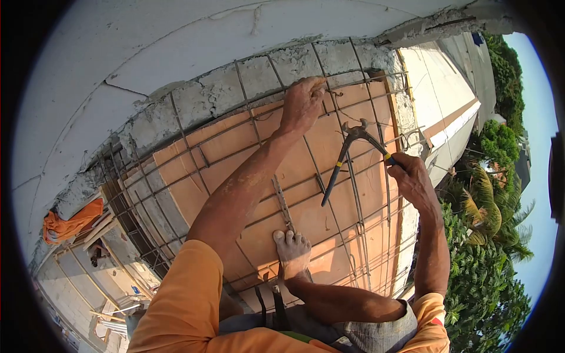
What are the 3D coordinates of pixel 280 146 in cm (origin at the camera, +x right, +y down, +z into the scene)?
(-1.3, -4.9, 28.7)

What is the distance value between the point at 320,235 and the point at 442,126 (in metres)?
5.879

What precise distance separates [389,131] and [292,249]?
0.439 metres

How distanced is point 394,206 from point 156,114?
76.9 cm

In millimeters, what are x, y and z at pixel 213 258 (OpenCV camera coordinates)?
(-103, 112, 214)

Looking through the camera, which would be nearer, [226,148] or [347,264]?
[226,148]

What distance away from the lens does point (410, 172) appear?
255 millimetres

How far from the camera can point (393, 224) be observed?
0.607 m

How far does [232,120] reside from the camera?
36.2cm

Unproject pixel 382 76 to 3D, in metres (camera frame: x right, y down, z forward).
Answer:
(0.269, -0.289, 0.406)

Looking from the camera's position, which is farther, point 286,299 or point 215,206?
point 286,299

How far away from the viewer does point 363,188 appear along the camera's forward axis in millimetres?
498

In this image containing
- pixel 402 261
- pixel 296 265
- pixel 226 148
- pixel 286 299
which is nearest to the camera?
pixel 226 148

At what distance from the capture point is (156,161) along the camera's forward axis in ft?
1.128

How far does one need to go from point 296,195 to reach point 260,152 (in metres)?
0.197

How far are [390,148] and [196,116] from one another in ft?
1.775

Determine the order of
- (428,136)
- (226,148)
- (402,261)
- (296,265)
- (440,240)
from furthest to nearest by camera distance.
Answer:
(428,136)
(402,261)
(296,265)
(226,148)
(440,240)

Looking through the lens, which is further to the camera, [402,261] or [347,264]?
[402,261]

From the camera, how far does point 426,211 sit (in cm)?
23.6

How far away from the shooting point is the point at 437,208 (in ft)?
0.731

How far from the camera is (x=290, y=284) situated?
437mm

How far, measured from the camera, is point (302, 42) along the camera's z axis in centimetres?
32.9

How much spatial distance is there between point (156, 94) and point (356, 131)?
0.413 m
